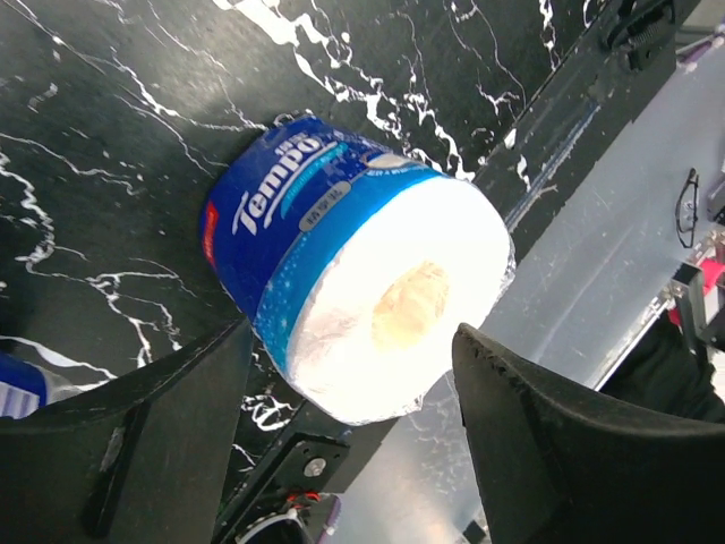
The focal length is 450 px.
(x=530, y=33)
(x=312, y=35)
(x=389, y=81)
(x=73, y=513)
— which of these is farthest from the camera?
(x=530, y=33)

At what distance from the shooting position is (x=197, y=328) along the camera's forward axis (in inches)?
10.12

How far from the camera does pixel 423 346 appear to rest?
0.626 ft

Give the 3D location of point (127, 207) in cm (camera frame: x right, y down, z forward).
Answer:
(-10.6, -3.1, 20.6)

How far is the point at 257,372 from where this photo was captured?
29.9 centimetres

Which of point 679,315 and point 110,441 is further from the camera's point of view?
point 679,315

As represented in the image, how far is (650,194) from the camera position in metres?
0.504

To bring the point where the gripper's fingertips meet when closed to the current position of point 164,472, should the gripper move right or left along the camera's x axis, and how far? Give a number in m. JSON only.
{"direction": "left", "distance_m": 0.036}

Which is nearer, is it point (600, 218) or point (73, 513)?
point (73, 513)

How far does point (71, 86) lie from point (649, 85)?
17.74 inches

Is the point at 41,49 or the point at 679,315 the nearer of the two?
the point at 41,49

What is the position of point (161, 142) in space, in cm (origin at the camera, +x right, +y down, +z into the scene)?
(-8.8, -6.1, 20.1)

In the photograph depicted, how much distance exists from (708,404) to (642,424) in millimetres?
1259

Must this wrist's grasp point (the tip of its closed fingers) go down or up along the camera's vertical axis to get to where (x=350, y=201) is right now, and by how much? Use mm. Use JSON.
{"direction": "up", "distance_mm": 45}

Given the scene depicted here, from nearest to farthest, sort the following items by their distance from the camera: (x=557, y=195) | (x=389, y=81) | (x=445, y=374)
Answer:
1. (x=389, y=81)
2. (x=557, y=195)
3. (x=445, y=374)

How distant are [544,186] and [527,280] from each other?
0.101 metres

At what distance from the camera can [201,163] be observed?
21.5 centimetres

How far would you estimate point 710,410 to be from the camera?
1.015 metres

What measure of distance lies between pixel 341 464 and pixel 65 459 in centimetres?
38.2

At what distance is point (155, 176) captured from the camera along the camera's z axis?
0.678 ft

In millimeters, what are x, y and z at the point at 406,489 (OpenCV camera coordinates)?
(60, 247, 510)

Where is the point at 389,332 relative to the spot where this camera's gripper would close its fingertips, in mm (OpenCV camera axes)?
(16, 4, 28)

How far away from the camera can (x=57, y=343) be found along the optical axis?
8.55 inches

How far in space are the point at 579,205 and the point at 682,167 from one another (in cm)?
20.2

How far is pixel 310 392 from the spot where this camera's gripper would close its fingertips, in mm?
36

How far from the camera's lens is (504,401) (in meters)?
0.099

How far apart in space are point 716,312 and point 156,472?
1.055 m
